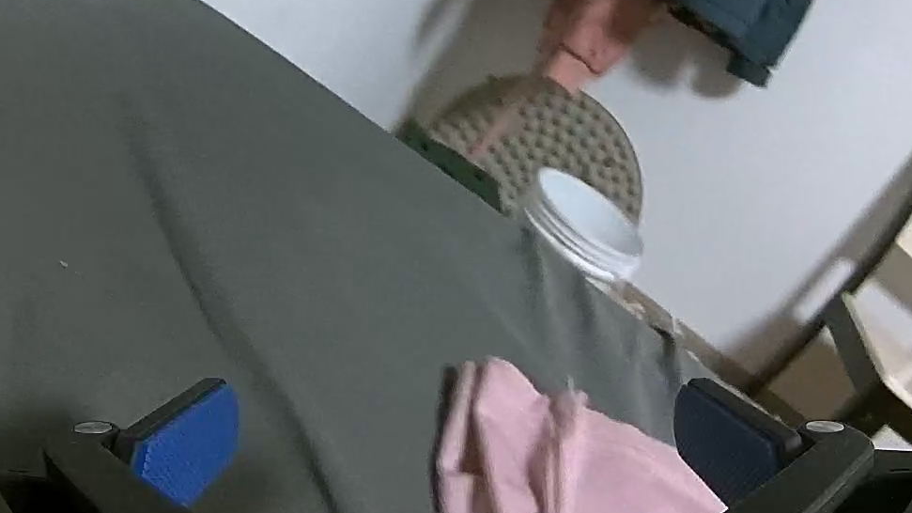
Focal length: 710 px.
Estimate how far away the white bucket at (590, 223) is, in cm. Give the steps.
Physical span ≈ 24.1 cm
Edge pixels: (532, 186), (637, 267)
Span in pixels = √((637 − 532)² + (267 − 186)²) = 133 px
Depth = focal length × physical span / span in pixels = 710 × 24.1 / 133 = 128.7 cm
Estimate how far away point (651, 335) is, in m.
0.438
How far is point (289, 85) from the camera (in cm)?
44.3
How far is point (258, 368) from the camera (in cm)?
24.1
